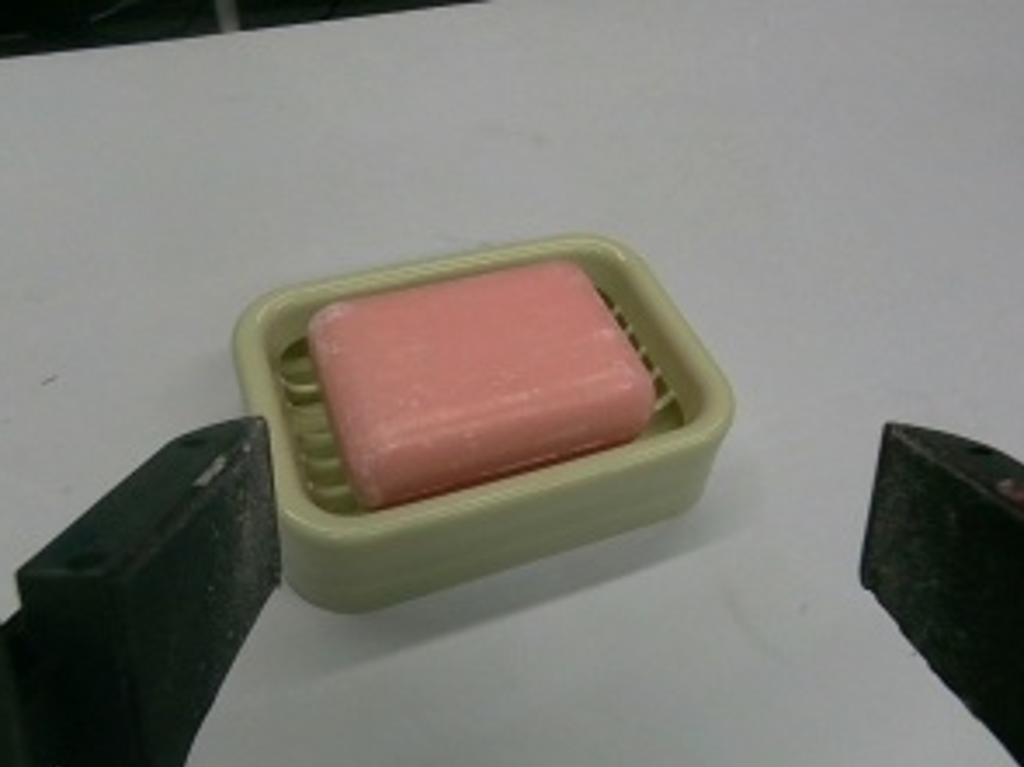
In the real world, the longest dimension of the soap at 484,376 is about 8 centimetres.
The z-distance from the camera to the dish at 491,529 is 18 centimetres.
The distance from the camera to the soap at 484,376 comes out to 18 centimetres.
